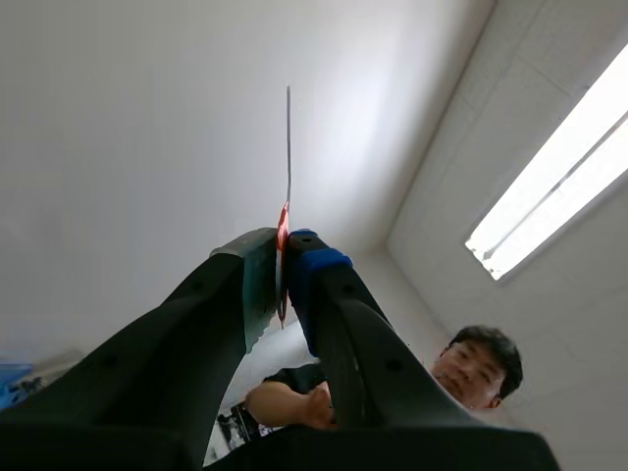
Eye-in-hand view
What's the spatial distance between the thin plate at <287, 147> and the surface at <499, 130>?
0.83 metres
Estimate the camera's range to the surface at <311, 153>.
1.50 metres
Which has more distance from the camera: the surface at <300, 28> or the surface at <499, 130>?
the surface at <499, 130>
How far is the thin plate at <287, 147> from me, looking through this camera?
1.41 metres
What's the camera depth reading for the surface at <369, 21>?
1.15 metres
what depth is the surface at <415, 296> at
2.51 metres
